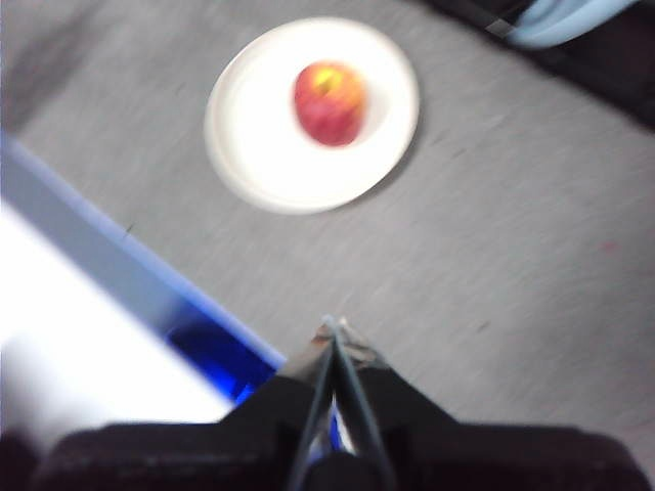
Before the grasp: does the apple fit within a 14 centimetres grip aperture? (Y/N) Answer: Y
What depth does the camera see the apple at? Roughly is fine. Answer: Roughly 40 centimetres.
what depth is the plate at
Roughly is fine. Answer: The camera is 47 centimetres from the plate.
